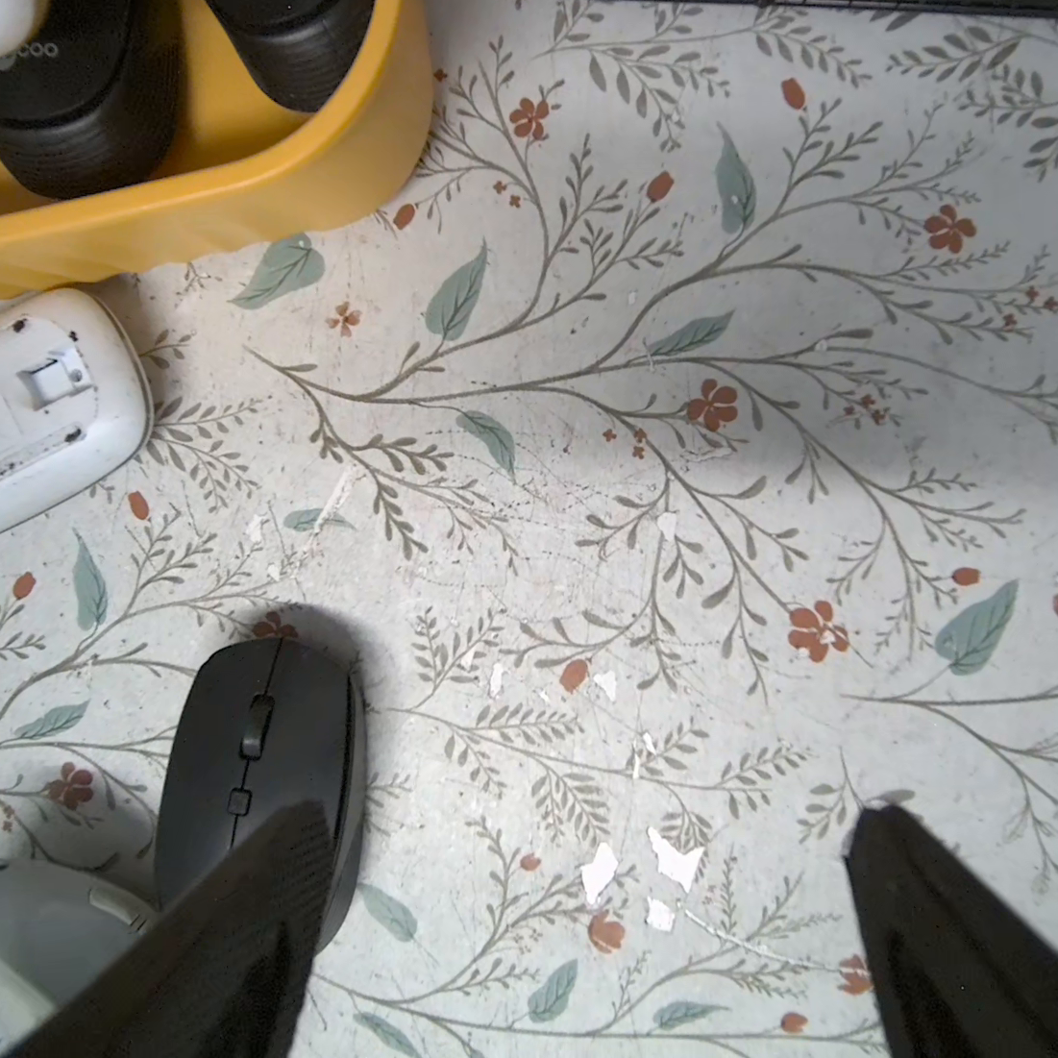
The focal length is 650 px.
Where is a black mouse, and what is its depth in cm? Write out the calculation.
Position in the image: (268, 748)
Edge pixels: (167, 765), (363, 806)
Apparent size = sqrt((363 - 167)^2 + (806 - 765)^2) = 200 px
True size: about 5.9 cm
Depth = focal length * true size / apparent size = 650 * 5.9 / 200 = 19.2 cm
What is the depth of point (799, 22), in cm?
21.1
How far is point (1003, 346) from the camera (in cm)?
20.8
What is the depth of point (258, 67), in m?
0.198
